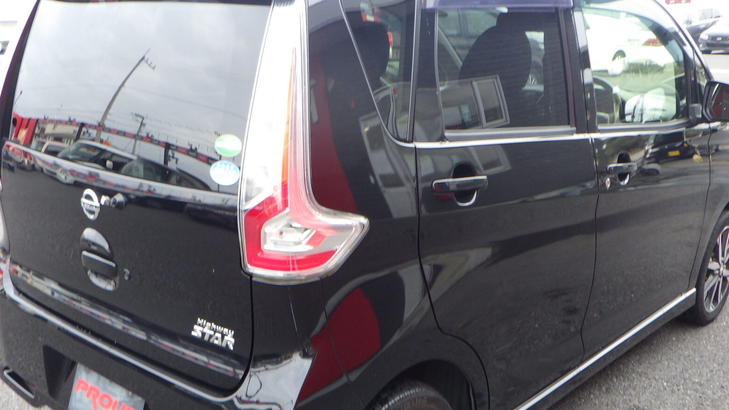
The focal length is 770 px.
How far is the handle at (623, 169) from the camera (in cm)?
250.1
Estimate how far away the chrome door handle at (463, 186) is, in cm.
182.2
